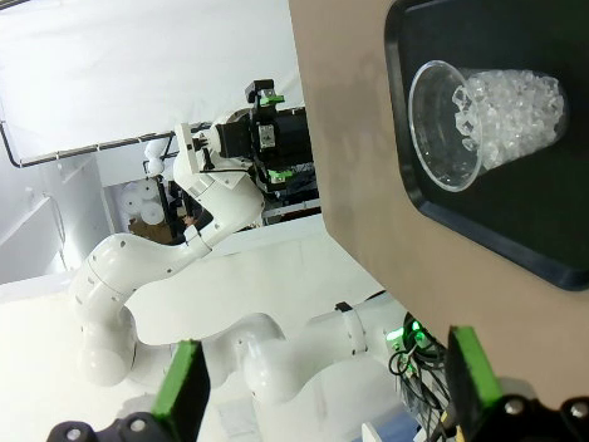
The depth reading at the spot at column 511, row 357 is fifty-one centimetres.
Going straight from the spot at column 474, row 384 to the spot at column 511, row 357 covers forty-eight centimetres.
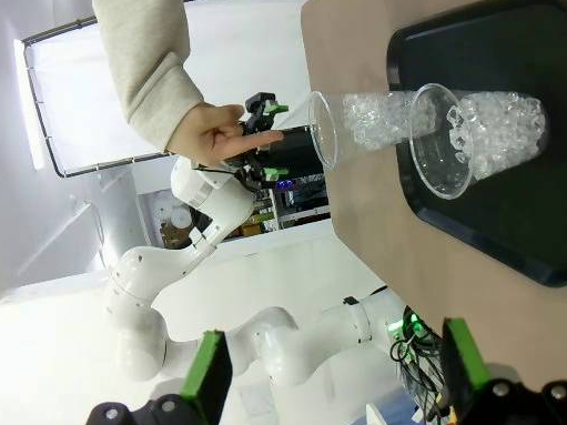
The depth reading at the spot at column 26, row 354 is one hundred twenty-nine centimetres.
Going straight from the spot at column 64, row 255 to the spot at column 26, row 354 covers one hundred ninety-one centimetres.
